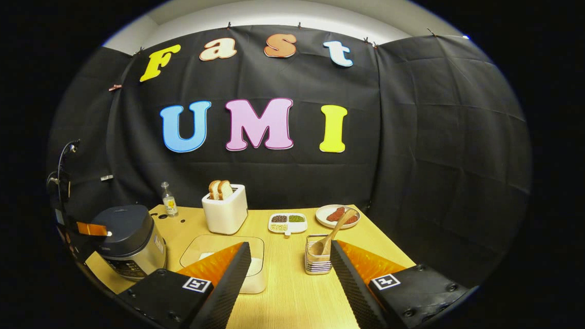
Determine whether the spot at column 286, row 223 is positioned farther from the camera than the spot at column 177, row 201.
No.

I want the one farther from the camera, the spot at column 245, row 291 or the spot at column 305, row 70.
The spot at column 305, row 70.

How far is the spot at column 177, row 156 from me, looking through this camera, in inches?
About 30.1 inches.

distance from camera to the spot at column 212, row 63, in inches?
About 28.7 inches.

